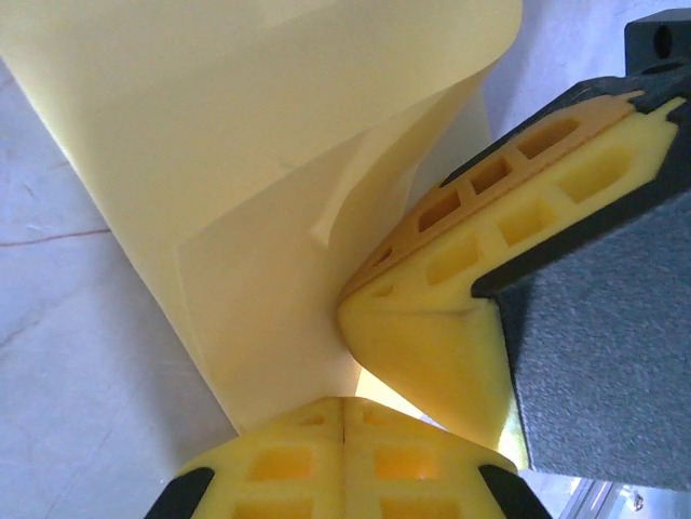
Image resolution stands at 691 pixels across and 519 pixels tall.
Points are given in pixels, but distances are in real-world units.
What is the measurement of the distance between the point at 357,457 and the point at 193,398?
1.17 inches

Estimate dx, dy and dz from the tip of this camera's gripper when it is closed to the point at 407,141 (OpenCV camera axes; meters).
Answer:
(0.014, -0.062, 0.002)

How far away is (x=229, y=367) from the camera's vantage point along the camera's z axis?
0.249 ft

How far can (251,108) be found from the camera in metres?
0.07

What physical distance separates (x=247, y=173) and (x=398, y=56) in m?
0.04

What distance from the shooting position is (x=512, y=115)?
0.402 feet

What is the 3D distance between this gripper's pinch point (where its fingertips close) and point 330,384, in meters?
0.009

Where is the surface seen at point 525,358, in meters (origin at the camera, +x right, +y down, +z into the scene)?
(0.026, 0.014, 0.059)

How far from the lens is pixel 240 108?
6.8 cm

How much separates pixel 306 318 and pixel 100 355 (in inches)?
1.42

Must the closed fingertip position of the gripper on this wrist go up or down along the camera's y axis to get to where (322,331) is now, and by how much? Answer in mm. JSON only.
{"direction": "up", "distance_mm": 21}

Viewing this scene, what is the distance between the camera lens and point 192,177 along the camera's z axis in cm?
6.5

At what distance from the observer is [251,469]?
2.55 inches

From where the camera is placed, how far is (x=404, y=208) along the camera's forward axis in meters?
0.10

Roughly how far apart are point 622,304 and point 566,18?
0.401 ft

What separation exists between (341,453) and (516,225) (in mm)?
46

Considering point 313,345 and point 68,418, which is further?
point 313,345

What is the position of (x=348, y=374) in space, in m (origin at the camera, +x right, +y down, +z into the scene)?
(0.002, 0.026, 0.095)

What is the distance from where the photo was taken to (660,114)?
61 millimetres

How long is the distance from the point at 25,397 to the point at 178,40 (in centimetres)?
5.4

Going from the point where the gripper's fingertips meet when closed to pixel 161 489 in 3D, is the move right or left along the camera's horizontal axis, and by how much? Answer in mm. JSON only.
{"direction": "left", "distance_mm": 31}

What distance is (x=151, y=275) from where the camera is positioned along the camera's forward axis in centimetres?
6.5

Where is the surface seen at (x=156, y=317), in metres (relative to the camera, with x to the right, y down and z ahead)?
(-0.029, 0.009, 0.067)

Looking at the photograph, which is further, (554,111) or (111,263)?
(554,111)

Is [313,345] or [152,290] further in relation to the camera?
[313,345]
